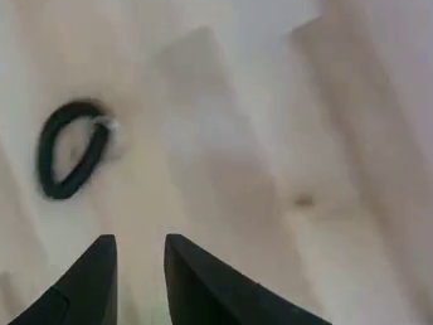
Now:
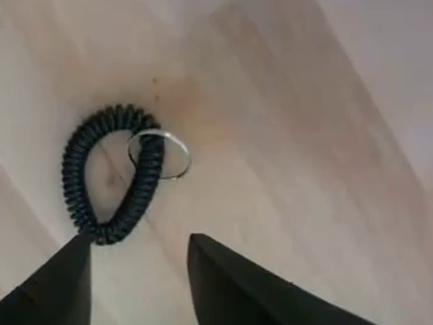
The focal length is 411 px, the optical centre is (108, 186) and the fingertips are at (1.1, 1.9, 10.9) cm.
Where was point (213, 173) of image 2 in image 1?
[141, 159]
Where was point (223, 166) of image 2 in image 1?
[148, 155]
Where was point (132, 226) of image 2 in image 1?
[78, 187]
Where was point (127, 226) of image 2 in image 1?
[75, 186]
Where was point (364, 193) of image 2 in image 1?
[238, 189]
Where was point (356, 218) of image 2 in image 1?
[232, 208]
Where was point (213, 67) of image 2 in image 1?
[152, 86]
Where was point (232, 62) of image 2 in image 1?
[164, 85]
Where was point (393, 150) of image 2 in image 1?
[260, 161]
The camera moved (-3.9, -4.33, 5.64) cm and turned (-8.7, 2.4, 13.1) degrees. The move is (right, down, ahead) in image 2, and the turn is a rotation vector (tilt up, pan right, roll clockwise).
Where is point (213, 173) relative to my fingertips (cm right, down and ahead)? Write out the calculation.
In image 1: (141, 159)
Lens distortion: small
Corrected for the turn = (141, 159) rotated by (8.7, -2.4, -13.1) degrees = (110, 91)
Disparity in x = 110 - 213 = -103 px
Pixels from centre = 110 - 108 = 2 px
Depth = (focal length · move right - pixels from centre · move ahead) / disparity = (411 · (-3.9) - 2 · 5.64) / (-103) = (-1602.9 - 11.28) / (-103) = -1614.18 / (-103) = 15.7 cm
Right of the camera = (x - centre x) · depth / focal length = (213 - 108) · 15.7 / 411 = 4.0 cm
Down from the camera = (y - centre y) · depth / focal length = (173 - 186) · 15.7 / 411 = -0.5 cm
From the fingertips = (right, down, depth) - fingertips = (4.0, -0.5, 15.7) - (1.1, 1.9, 10.9) = (2.9, -2.4, 4.8) cm
Is that point where the fingertips would close? no
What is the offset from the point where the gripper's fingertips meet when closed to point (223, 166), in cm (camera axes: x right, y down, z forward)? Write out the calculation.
In image 1: (148, 155)
Lens distortion: small
Corrected for the turn = (148, 155) rotated by (8.7, -2.4, -13.1) degrees = (116, 85)
Disparity in x = 116 - 223 = -107 px
Pixels from centre = 116 - 108 = 8 px
Depth = (focal length · move right - pixels from centre · move ahead) / disparity = (411 · (-3.9) - 8 · 5.64) / (-107) = (-1602.9 - 45.12) / (-107) = -1648.02 / (-107) = 15.4 cm
Right of the camera = (x - centre x) · depth / focal length = (223 - 108) · 15.4 / 411 = 4.3 cm
Down from the camera = (y - centre y) · depth / focal length = (166 - 186) · 15.4 / 411 = -0.7 cm
From the fingertips = (right, down, depth) - fingertips = (4.3, -0.7, 15.4) - (1.1, 1.9, 10.9) = (3.2, -2.6, 4.5) cm
Is that point where the fingertips would close? no
